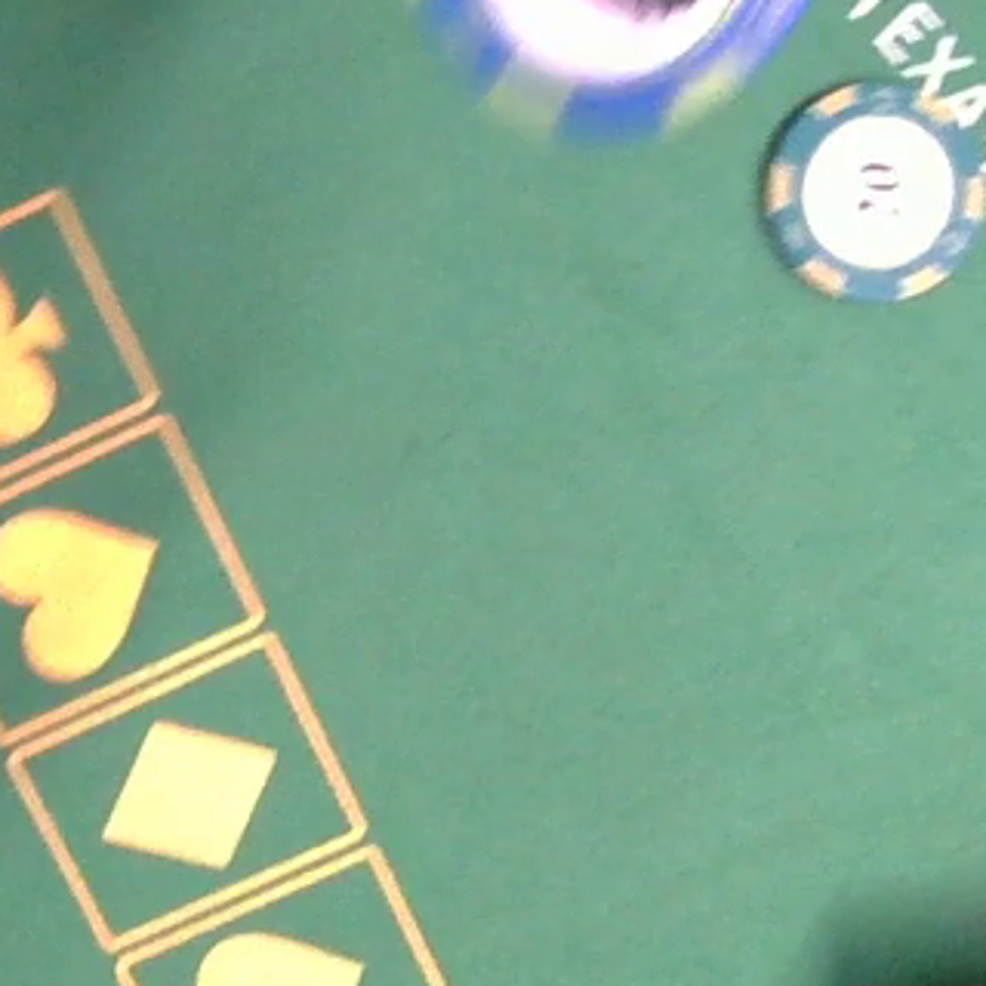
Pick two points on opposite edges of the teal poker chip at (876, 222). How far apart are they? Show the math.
Physical size ≈ 3.9 cm
Edge pixels: (876, 84), (876, 300)
Size in pixels = 300 - 84 = 216 px
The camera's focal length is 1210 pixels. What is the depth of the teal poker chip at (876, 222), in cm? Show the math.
Depth = focal length * physical size / size in pixels = 1210 * 3.9 / 216 = 21.8 cm
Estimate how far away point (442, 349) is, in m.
0.225
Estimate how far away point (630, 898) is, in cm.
23.4
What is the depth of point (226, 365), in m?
0.225
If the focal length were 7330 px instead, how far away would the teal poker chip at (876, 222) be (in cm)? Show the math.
Depth = focal length * physical size / size in pixels = 7330 * 3.9 / 216 = 132.3 cm
